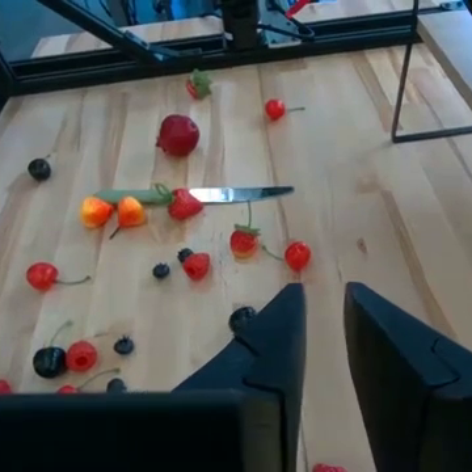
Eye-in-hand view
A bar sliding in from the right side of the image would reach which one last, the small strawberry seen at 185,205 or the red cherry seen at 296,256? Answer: the small strawberry
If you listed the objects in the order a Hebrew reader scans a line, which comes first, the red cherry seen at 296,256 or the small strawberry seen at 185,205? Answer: the red cherry
